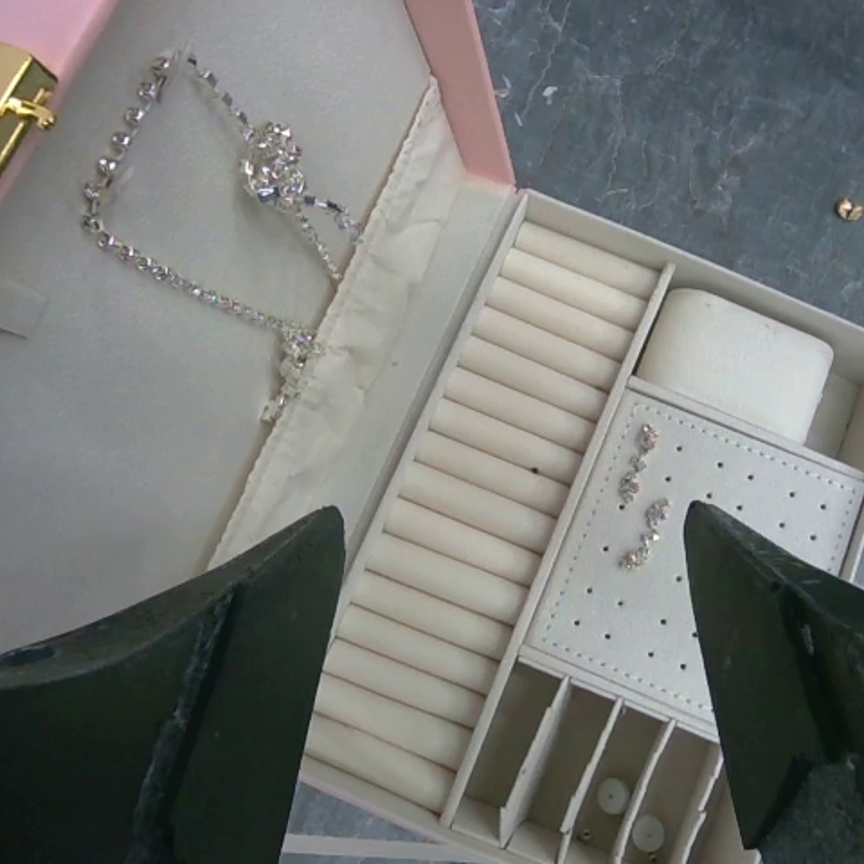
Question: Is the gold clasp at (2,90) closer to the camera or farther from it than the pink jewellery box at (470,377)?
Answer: Closer.

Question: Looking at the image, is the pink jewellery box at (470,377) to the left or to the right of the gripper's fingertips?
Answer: Left.

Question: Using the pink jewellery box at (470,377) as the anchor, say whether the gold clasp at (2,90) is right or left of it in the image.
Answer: Left.

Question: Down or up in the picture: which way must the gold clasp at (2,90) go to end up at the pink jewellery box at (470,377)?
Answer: Down.

